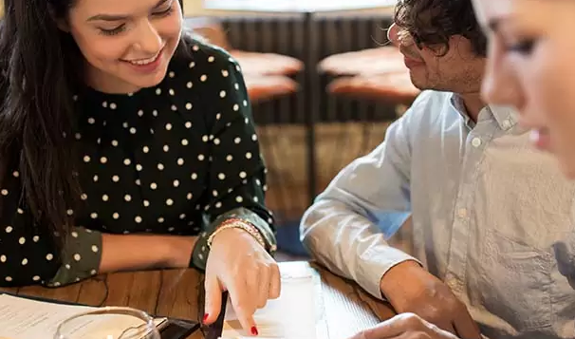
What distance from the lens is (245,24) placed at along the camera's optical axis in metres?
4.16

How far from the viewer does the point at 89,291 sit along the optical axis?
1380 millimetres

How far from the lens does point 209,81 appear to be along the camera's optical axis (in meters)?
1.67

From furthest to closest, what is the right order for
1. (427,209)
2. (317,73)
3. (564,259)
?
(317,73) → (427,209) → (564,259)

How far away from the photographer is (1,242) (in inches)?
56.6

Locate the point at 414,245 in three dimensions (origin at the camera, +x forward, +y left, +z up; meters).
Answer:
(1.52, -0.22, -0.13)

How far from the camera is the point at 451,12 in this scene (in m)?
1.29

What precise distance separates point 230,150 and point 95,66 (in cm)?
29

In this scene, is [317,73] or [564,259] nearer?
[564,259]

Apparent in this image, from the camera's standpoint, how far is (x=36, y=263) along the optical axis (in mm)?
1413

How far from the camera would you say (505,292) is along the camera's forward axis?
4.34ft

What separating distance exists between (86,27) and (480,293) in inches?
30.7

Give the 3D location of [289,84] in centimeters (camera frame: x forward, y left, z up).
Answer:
(357, -1, 35)

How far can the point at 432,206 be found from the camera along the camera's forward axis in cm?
146

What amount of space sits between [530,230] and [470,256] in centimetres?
12

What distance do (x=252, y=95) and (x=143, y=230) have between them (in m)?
1.81

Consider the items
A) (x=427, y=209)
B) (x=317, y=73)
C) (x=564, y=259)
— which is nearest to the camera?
(x=564, y=259)

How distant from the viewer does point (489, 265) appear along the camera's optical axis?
1.34 m

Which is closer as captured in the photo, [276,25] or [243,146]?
[243,146]

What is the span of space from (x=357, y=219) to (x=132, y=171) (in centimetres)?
43

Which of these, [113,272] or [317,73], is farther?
[317,73]

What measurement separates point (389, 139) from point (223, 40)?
1948mm

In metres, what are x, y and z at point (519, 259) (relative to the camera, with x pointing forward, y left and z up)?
(1.30, -0.35, -0.14)
